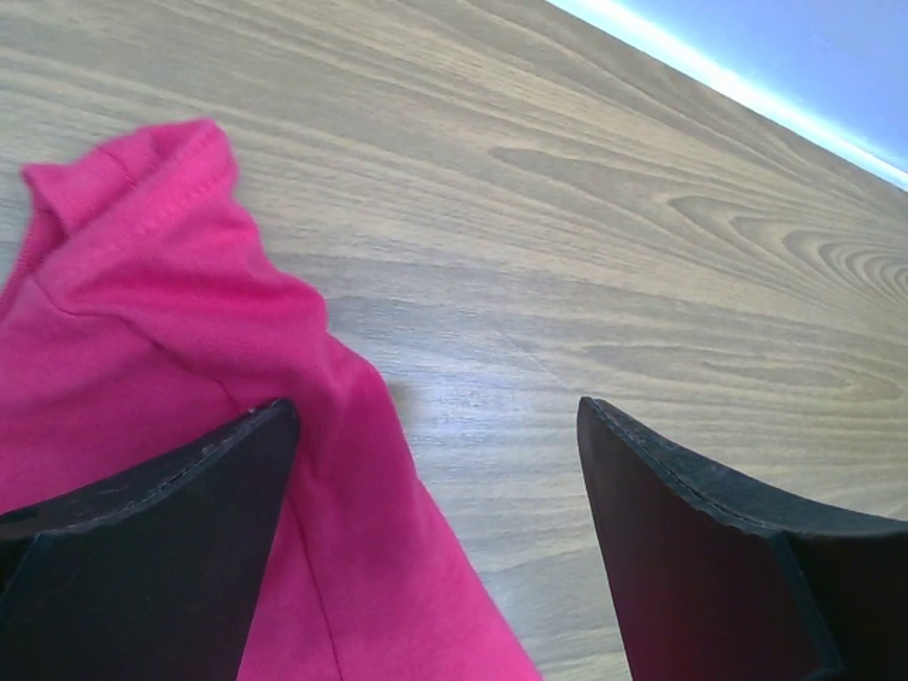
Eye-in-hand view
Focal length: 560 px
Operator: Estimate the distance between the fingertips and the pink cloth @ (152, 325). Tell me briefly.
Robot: Distance from the fingertips to the pink cloth: 3.0 inches.
